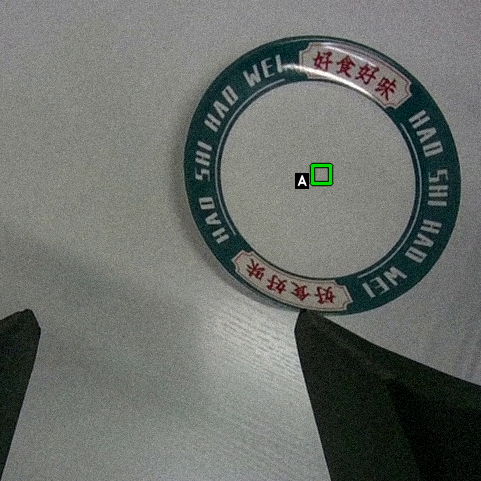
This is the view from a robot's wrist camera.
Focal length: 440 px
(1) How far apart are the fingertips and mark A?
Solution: 184 mm
